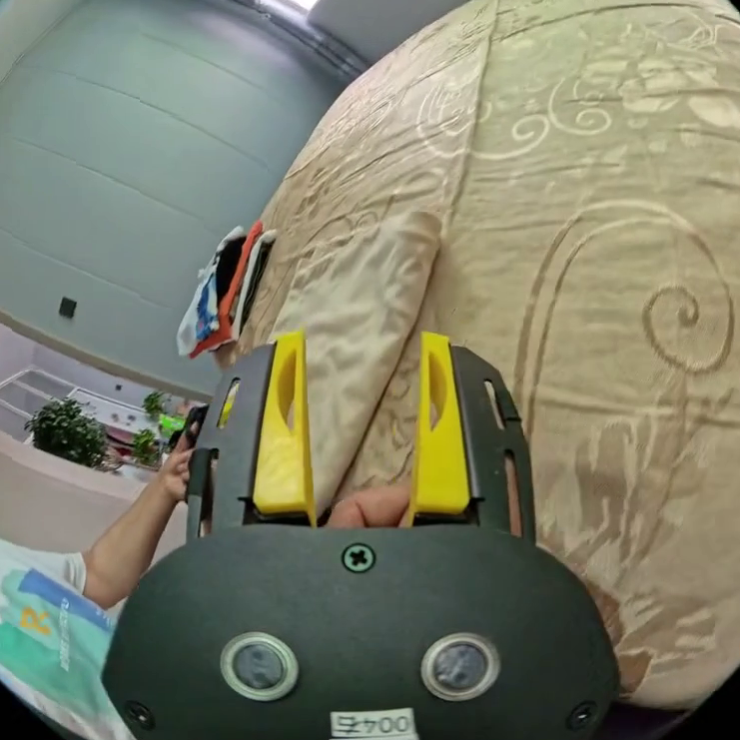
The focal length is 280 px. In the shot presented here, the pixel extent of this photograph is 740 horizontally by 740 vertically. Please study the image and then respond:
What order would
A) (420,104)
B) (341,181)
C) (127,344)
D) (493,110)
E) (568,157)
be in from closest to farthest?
(568,157) → (493,110) → (420,104) → (341,181) → (127,344)

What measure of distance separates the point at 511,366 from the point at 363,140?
763 millimetres

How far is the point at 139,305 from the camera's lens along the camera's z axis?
1.425 metres

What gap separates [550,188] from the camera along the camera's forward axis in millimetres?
195

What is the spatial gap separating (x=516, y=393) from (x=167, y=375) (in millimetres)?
2135

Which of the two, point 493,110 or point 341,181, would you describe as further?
point 341,181

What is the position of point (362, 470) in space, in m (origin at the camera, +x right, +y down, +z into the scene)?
(-0.008, 0.101, 0.271)

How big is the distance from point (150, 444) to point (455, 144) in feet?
14.013

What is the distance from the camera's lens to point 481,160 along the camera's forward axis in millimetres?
265

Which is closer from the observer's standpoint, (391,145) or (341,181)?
(391,145)

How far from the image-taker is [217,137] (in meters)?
1.308

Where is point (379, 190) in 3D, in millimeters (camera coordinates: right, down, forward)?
(19, -322, 436)

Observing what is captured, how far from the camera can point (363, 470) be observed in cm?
27.0

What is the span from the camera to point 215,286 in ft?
2.466

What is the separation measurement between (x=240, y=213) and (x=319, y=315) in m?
1.756

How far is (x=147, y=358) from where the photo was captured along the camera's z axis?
1547 mm

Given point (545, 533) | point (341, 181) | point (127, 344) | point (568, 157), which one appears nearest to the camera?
point (545, 533)

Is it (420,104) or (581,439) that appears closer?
(581,439)

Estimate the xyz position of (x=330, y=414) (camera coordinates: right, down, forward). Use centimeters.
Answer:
(-4.6, 5.2, 32.1)

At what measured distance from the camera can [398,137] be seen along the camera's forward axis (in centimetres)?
46.1

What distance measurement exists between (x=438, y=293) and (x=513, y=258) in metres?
0.081

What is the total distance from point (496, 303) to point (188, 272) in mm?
1972

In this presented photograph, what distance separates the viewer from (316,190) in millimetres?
724
